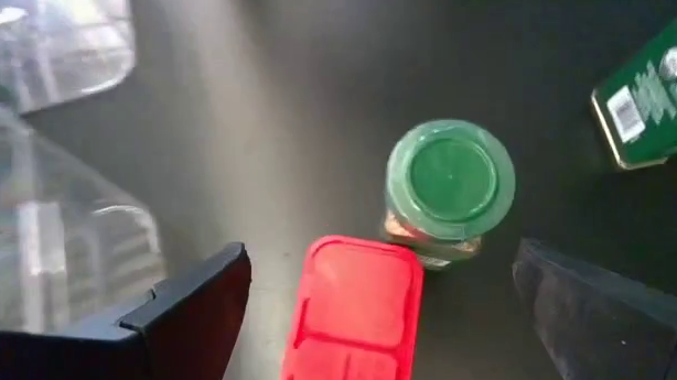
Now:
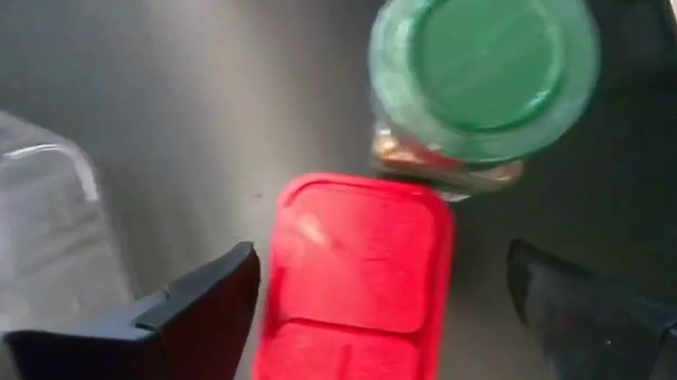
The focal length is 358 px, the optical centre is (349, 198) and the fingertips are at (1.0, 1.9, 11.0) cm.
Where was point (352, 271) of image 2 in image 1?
[355, 302]
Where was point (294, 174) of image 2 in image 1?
[317, 236]
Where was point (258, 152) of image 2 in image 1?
[288, 222]
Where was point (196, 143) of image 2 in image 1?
[240, 213]
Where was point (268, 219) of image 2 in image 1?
[293, 269]
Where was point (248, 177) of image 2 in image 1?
[278, 241]
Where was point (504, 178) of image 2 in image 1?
[469, 250]
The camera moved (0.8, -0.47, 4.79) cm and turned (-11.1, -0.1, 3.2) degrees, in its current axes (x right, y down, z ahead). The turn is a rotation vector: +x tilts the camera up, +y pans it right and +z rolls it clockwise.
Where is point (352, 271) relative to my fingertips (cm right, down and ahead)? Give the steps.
In image 1: (355, 302)
Lens distortion: small
Corrected for the turn = (355, 302) rotated by (11.1, 0.1, -3.2) degrees = (359, 229)
Shift in y = 229 - 271 = -42 px
Pixels from centre = 229 - 198 = 31 px
Depth = (focal length · move down - pixels from centre · move ahead) / shift = (358 · (-0.47) - 31 · 4.79) / (-42) = (-168.26 - 148.49) / (-42) = -316.75 / (-42) = 7.5 cm
Right of the camera = (x - centre x) · depth / focal length = (352 - 349) · 7.5 / 358 = 0.1 cm
Down from the camera = (y - centre y) · depth / focal length = (271 - 198) · 7.5 / 358 = 1.5 cm
From the fingertips = (right, down, depth) - fingertips = (0.1, 1.5, 7.5) - (1.0, 1.9, 11.0) = (-0.9, -0.4, -3.5) cm
Would the fingertips close on that exact spot? maybe
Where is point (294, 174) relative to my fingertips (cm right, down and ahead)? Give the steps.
In image 1: (317, 236)
Lens distortion: small
Corrected for the turn = (317, 236) rotated by (11.1, 0.1, -3.2) degrees = (318, 168)
Shift in x = 318 - 294 = 24 px
Pixels from centre = 318 - 349 = -31 px
Depth = (focal length · move right - pixels from centre · move ahead) / shift = (358 · 0.8 - (-31) · 4.79) / 24 = (286.4 - (-148.49)) / 24 = 434.89 / 24 = 18.1 cm
Right of the camera = (x - centre x) · depth / focal length = (294 - 349) · 18.1 / 358 = -2.8 cm
Down from the camera = (y - centre y) · depth / focal length = (174 - 198) · 18.1 / 358 = -1.2 cm
From the fingertips = (right, down, depth) - fingertips = (-2.8, -1.2, 18.1) - (1.0, 1.9, 11.0) = (-3.8, -3.1, 7.1) cm
Would the fingertips close on that exact spot? no
